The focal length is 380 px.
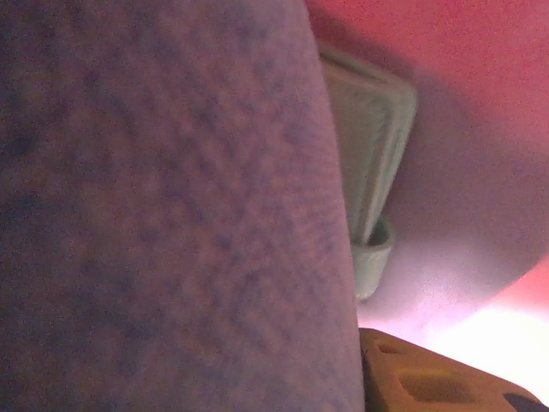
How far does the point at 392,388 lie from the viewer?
0.064m

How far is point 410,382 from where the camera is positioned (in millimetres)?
71

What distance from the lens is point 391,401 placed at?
0.059m

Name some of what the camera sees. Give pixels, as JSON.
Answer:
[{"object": "held blue-grey pouch", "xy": [146, 213]}]

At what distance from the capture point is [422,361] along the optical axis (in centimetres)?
7.3

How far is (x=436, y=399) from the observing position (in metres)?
0.070

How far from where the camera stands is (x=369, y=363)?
7.2cm
